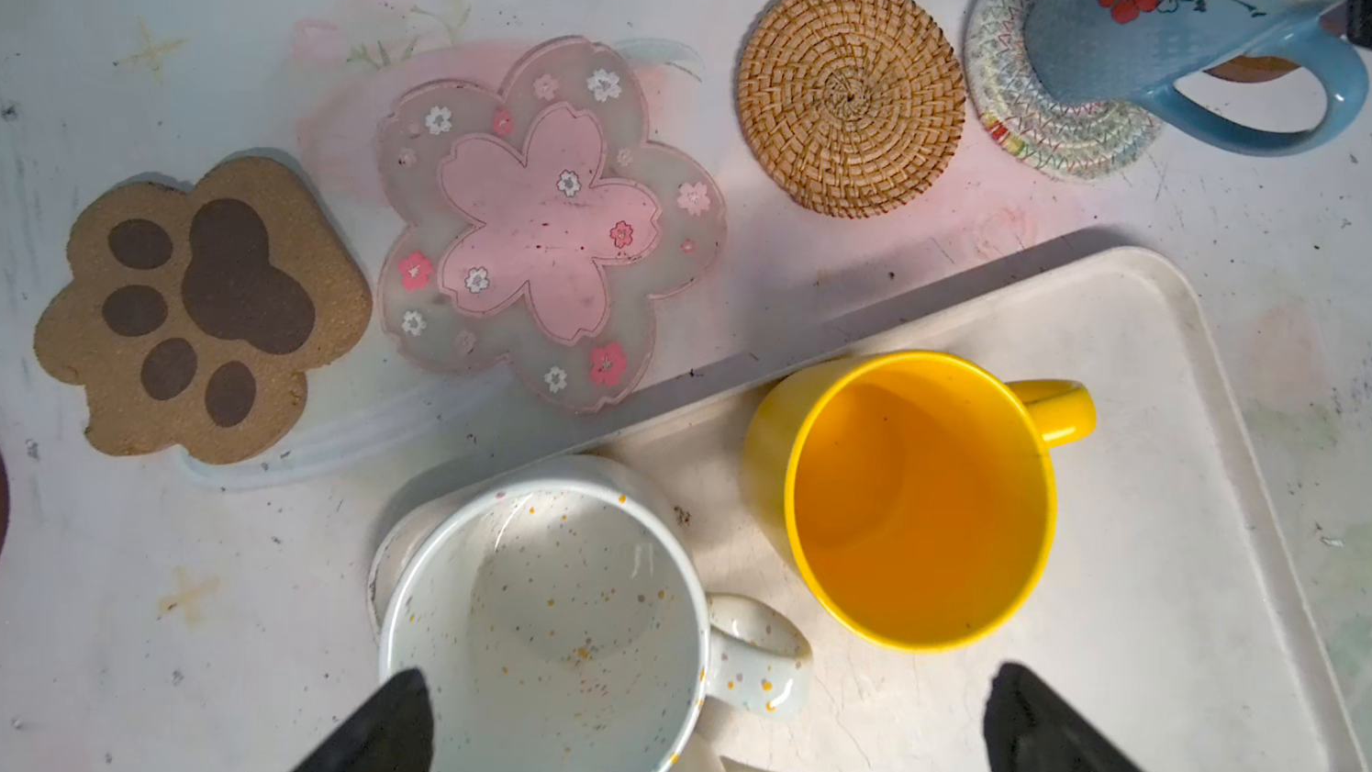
- Judging by the image, how wide do you think the bare pink flower coaster is? Give it in centimeters.
- Something like 13.9cm.
- Let me know the depth of the tray. Give it in centimeters.
- Approximately 28.0cm.
